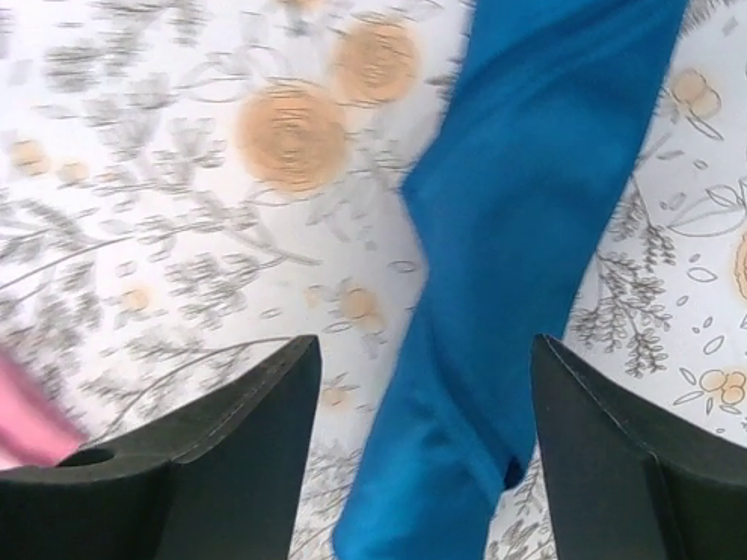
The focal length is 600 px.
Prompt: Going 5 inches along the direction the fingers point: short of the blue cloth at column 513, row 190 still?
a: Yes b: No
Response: b

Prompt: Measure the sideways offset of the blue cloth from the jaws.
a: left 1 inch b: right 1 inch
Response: b

